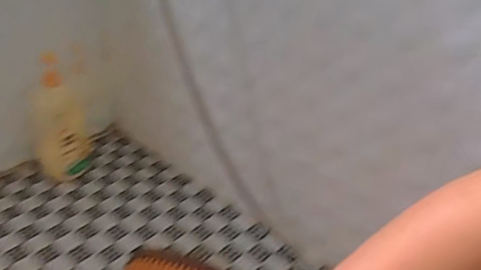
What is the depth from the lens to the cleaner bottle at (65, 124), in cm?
87.0
